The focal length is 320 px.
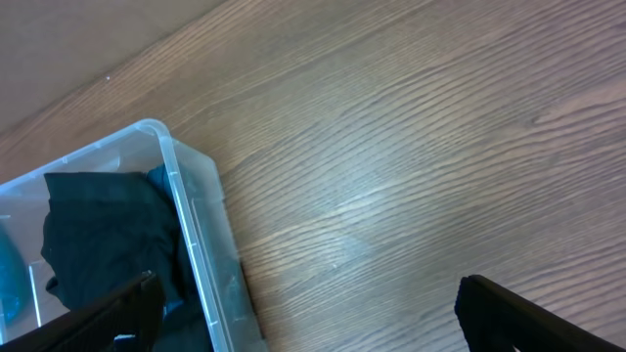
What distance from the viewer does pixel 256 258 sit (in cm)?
45.0

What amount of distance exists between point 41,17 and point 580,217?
733mm

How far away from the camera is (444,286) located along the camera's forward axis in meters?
0.39

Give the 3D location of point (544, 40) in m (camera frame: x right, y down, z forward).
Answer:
(0.296, -0.169, 0.397)

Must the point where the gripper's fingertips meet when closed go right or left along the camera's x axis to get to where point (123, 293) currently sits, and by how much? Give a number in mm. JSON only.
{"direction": "left", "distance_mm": 45}

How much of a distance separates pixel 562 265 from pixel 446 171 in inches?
6.55

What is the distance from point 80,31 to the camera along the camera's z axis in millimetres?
468

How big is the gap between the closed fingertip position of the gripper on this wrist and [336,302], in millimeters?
352

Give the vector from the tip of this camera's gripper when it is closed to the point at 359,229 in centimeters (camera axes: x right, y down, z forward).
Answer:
(6.6, 3.8, 32.8)

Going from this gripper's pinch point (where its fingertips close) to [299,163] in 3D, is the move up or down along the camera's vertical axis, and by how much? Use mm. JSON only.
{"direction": "up", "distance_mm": 50}

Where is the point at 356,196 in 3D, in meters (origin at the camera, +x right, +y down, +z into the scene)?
(0.063, 0.029, 0.429)

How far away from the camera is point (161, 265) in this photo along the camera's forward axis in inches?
14.50

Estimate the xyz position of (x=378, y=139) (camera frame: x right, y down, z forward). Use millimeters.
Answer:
(92, -48, 431)

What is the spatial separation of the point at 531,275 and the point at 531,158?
5.47 inches

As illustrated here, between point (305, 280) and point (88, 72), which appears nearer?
point (305, 280)

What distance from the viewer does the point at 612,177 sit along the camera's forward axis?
363 mm

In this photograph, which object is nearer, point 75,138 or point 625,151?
point 625,151

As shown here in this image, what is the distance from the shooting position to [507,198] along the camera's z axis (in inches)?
15.19

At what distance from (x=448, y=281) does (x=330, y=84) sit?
0.30 meters

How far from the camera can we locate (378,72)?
44.2cm

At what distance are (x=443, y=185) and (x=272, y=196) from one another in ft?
0.76

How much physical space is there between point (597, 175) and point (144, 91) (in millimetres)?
650

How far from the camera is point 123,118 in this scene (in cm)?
53.3

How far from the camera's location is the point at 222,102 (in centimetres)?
49.3

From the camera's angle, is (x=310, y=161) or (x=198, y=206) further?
(x=310, y=161)
